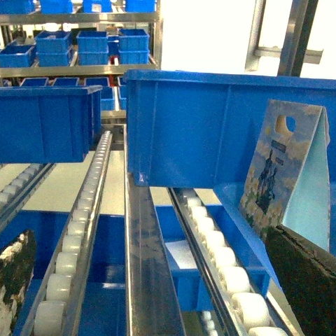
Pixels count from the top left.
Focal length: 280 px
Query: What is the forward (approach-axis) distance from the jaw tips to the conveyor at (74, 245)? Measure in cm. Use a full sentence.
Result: Projected onto the approach axis, the distance from the fingertips to the conveyor at (74, 245) comes to 17.4 centimetres.
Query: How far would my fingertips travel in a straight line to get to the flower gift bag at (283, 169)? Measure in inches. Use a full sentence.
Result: Right now, the flower gift bag at (283, 169) is 9.4 inches from the gripper tips.
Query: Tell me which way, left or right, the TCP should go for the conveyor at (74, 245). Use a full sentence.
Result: In the photo, the conveyor at (74, 245) is found to the left of the gripper.
